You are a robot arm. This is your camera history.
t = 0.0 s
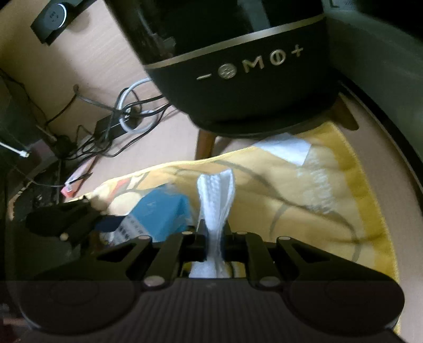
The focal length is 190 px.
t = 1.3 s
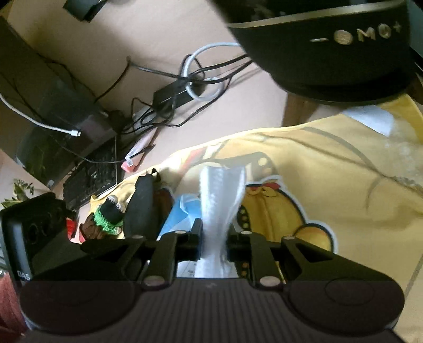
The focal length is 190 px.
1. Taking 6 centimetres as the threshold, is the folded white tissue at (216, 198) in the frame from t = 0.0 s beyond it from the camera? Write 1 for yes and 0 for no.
1
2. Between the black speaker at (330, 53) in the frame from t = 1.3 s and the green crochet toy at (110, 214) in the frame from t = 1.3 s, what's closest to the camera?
the black speaker
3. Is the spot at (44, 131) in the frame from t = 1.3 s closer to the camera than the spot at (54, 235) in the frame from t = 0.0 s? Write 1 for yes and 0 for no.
0
